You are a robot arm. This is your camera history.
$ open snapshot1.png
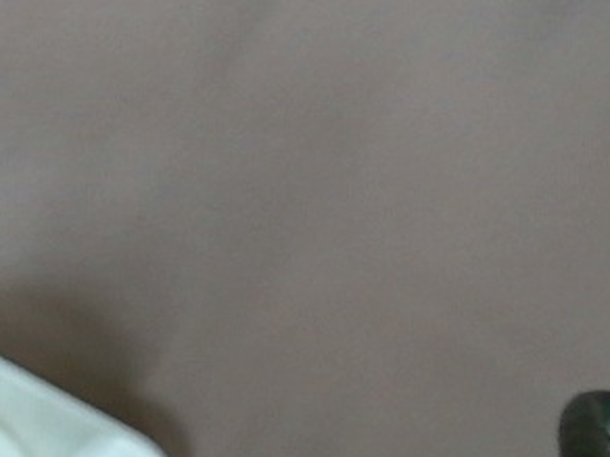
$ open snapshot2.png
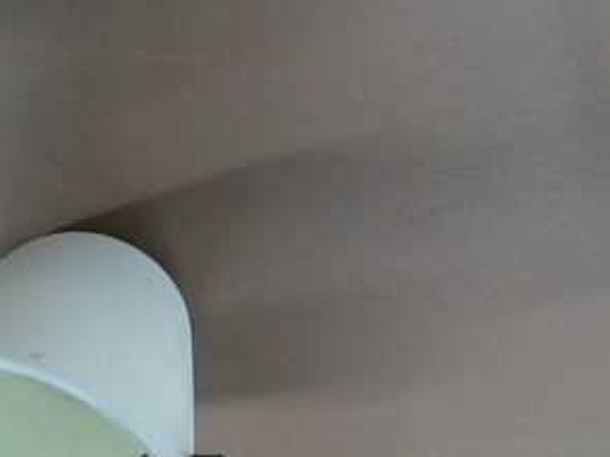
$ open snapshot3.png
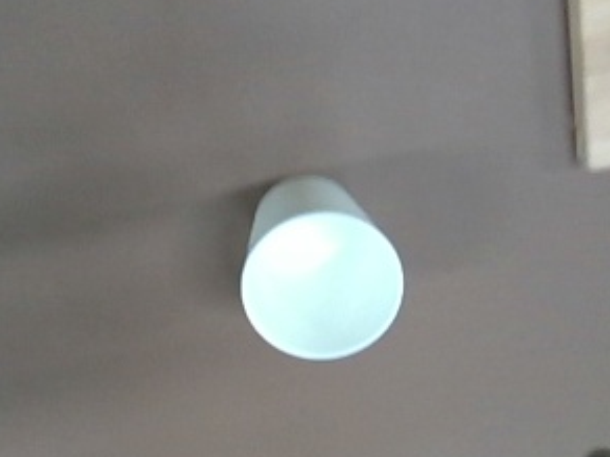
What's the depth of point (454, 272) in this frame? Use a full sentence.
From the lens, point (454, 272) is about 47.9 cm away.

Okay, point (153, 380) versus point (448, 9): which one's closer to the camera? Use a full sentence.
Of point (153, 380) and point (448, 9), the shallower in depth is point (448, 9).

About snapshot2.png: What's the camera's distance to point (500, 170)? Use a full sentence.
Relative to the camera, point (500, 170) sits at a depth of 20.7 cm.

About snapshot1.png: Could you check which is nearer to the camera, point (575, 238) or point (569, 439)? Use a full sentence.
Between point (575, 238) and point (569, 439), the one more in the foreground is point (569, 439).

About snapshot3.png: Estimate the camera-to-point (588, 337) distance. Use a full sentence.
The distance from the camera to point (588, 337) is 50.5 cm.

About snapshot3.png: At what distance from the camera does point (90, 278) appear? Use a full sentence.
Point (90, 278) is at a depth of 45.7 cm.

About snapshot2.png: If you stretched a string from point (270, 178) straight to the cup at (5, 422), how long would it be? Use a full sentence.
The direct distance between point (270, 178) and the cup at (5, 422) works out to 8.9 cm.

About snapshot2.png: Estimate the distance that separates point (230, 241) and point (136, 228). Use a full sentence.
Point (230, 241) and point (136, 228) are 2.5 cm apart.

